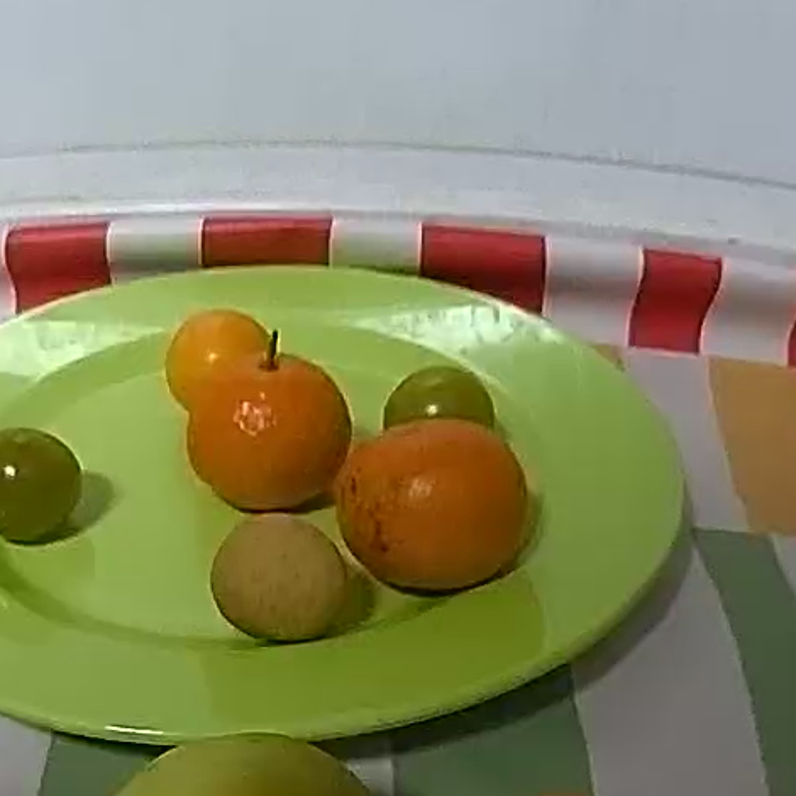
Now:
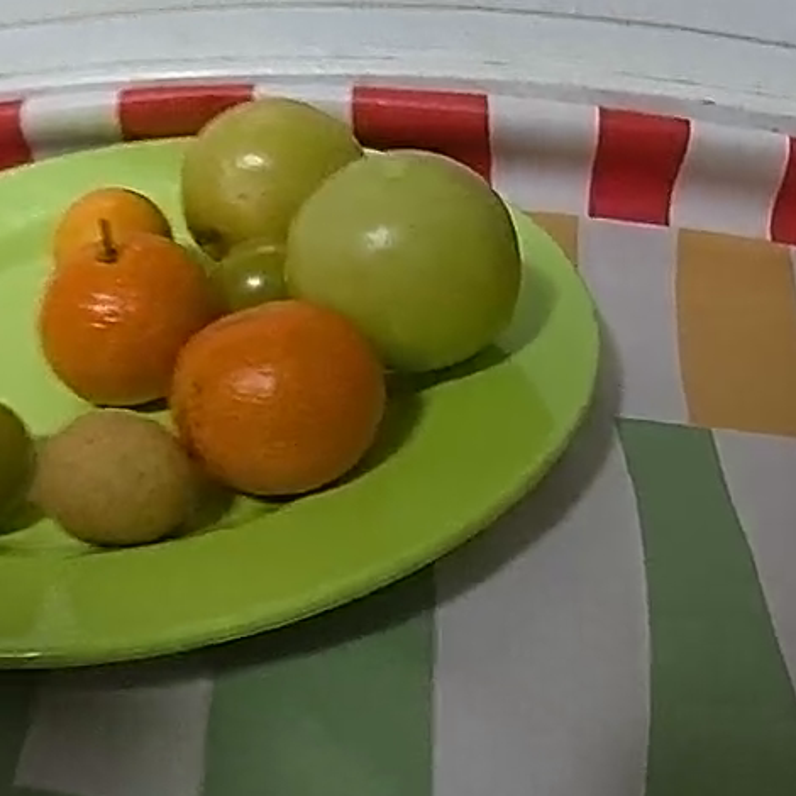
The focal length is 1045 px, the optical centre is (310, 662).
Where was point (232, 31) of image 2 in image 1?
[306, 167]
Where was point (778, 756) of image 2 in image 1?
out of view
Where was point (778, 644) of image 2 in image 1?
out of view
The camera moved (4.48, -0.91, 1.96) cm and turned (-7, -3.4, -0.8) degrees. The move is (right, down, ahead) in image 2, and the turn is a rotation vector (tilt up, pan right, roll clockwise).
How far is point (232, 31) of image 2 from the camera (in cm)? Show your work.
Same point in image 1: (306, 167)
Lens distortion: too large to triangulate
Depth by eye ≈ 28.9 cm
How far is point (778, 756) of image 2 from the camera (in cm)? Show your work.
Same point in image 1: out of view, so can't triangulate
Depth by eye ≈ 16.6 cm
